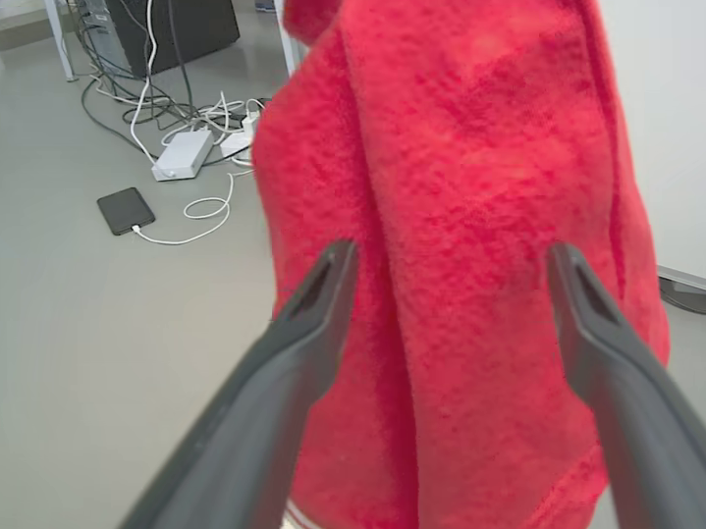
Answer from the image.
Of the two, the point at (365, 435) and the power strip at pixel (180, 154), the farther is the power strip at pixel (180, 154).
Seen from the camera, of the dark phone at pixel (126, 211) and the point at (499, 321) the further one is the dark phone at pixel (126, 211).
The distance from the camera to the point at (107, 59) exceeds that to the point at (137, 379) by 1.05 m.
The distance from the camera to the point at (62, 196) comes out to 1.24 m.
